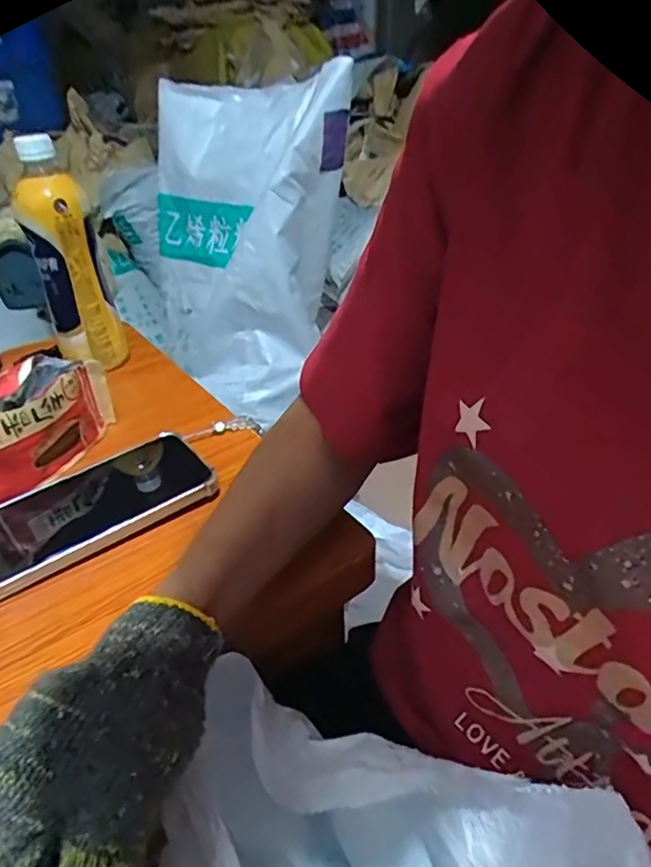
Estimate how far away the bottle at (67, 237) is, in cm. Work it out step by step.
Endpoints: (35, 133), (105, 370)
Physical size ≈ 23.8 cm
Size in pixels = √((105 − 35)² + (370 − 133)²) = 247 px
Focal length ≈ 580 px
Distance = focal length × physical size / size in pixels = 580 × 23.8 / 247 = 55.9 cm
